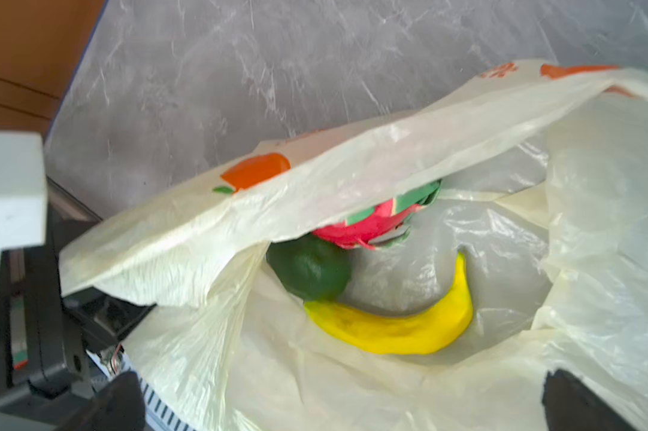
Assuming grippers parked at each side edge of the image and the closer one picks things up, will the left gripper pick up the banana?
No
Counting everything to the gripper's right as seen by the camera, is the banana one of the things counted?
Yes
